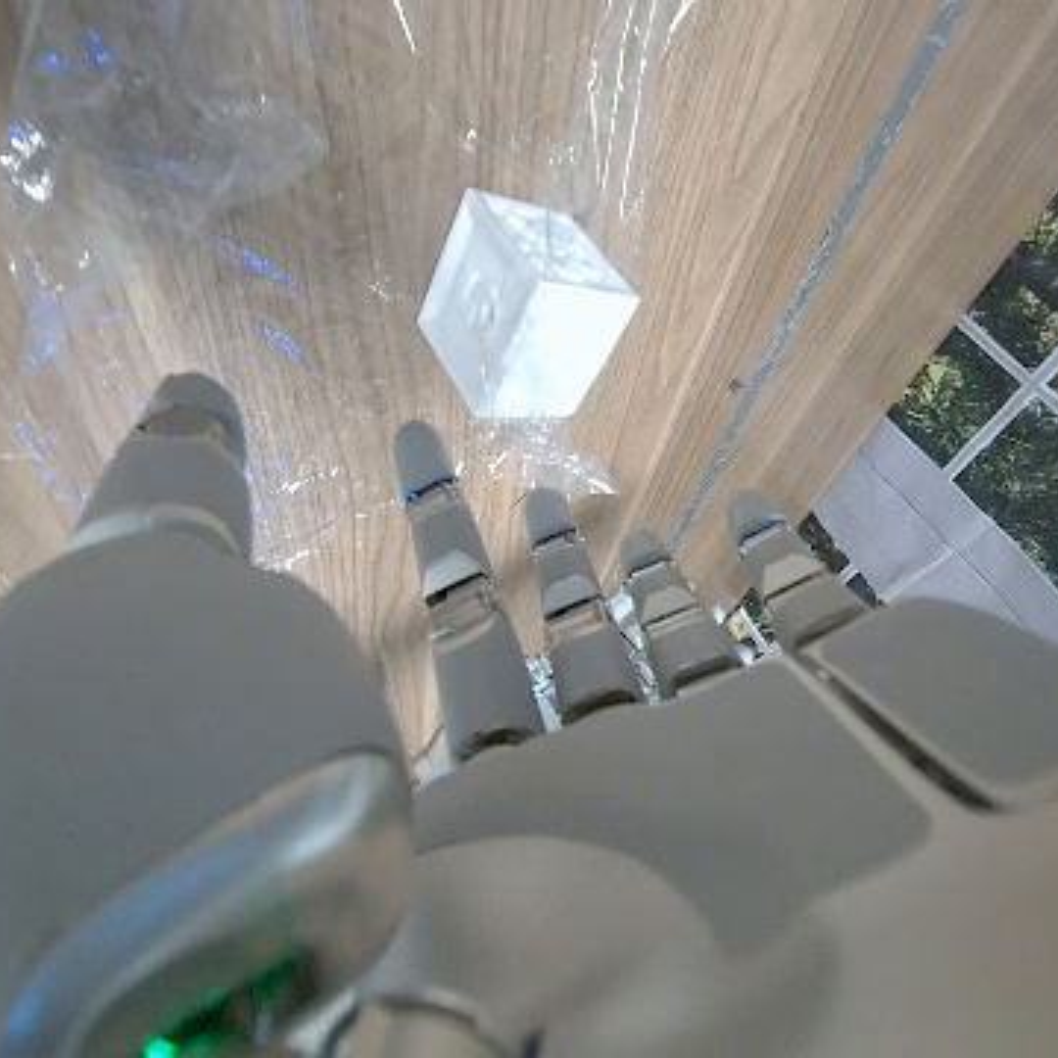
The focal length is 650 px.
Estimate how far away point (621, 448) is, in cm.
43.5
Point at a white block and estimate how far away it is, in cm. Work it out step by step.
Pixel: (530, 304)
Opposite edges: (487, 416), (562, 215)
Size in pixels = sqrt((562 - 487)^2 + (416 - 215)^2) = 215 px
Physical size ≈ 7.9 cm
Depth = focal length * physical size / size in pixels = 650 * 7.9 / 215 = 23.9 cm
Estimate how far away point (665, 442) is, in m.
0.463
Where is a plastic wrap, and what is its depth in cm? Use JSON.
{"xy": [254, 142], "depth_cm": 18.7}
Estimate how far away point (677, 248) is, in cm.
31.6
